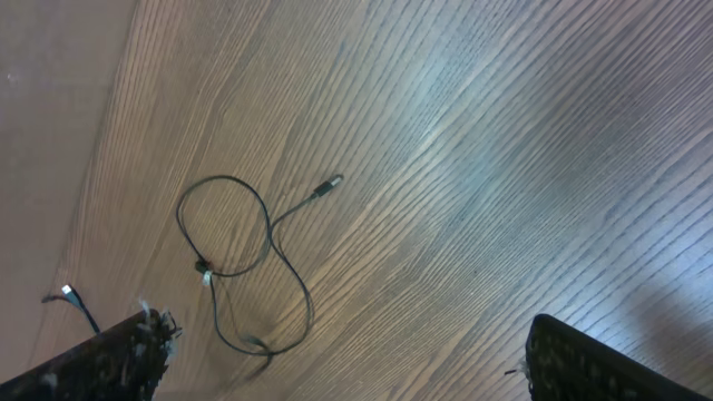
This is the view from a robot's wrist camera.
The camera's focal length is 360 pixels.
> The surface at (x=430, y=29) is it farther from camera than the surface at (x=62, y=214)?
nope
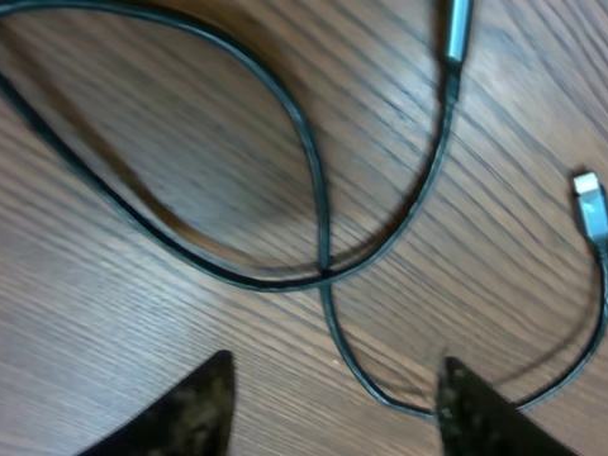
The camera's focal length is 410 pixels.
> The surface at (x=0, y=128) is it farther from camera than the surface at (x=95, y=326)?
nope
